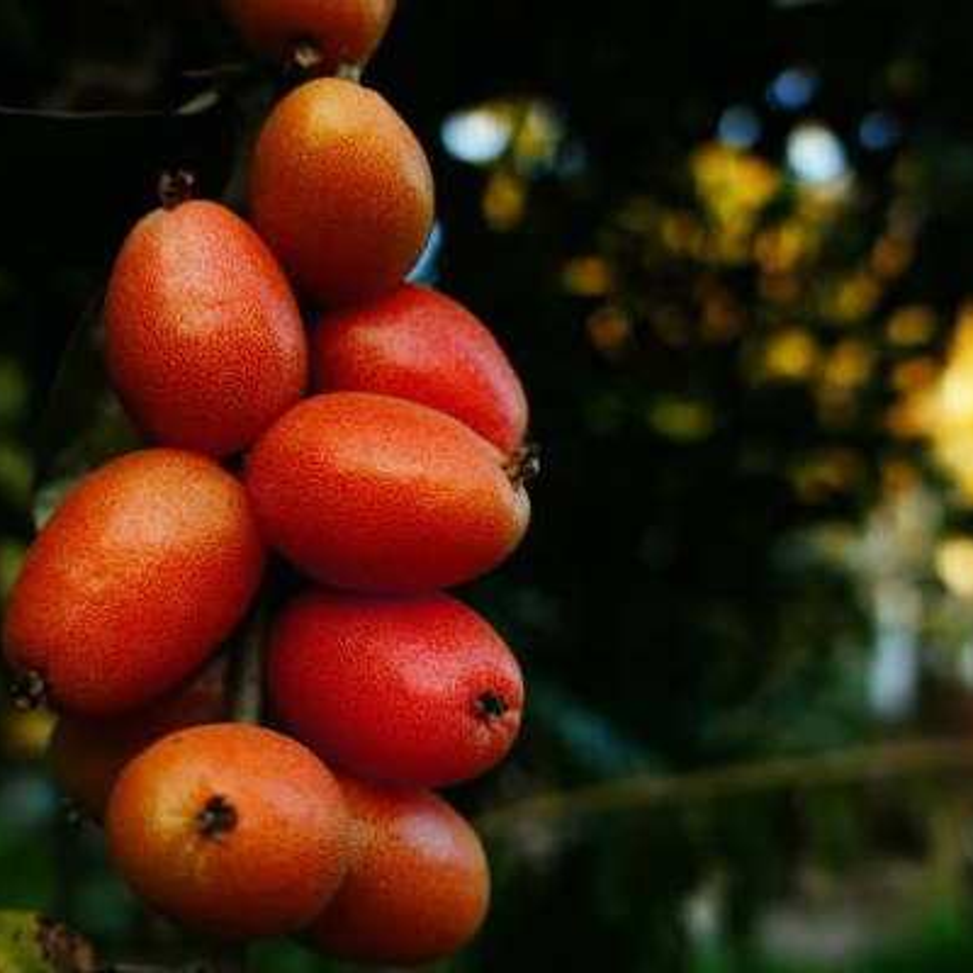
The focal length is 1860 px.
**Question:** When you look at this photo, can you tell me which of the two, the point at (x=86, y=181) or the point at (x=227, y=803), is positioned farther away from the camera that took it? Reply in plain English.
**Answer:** The point at (x=86, y=181), it's more distant.

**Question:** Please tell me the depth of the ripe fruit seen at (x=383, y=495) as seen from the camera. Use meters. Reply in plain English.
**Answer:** Maybe 0.141 meters.

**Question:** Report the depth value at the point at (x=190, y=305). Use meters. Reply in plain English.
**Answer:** It's about 0.141 meters away.

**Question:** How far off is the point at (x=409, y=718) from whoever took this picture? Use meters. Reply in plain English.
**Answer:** 0.141 meters from the camera.

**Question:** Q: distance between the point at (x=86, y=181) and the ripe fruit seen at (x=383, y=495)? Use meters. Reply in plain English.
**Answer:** Straight line: 0.041 meters.

